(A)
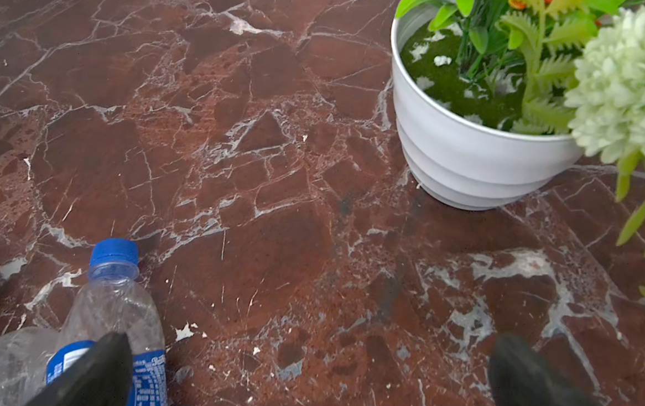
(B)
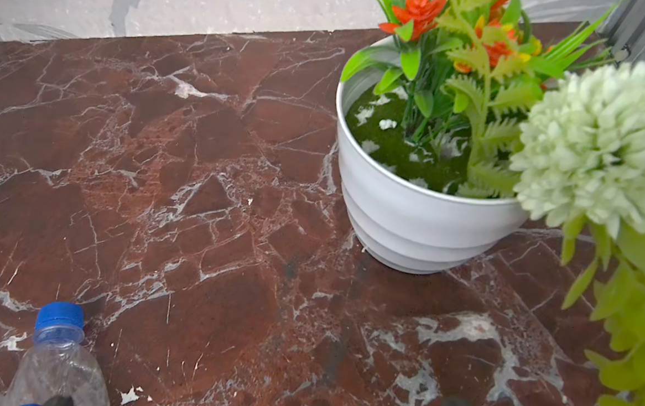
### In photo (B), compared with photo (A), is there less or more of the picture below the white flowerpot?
less

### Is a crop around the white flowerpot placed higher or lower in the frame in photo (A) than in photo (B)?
higher

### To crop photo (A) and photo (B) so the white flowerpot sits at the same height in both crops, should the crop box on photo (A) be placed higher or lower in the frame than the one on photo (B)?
higher

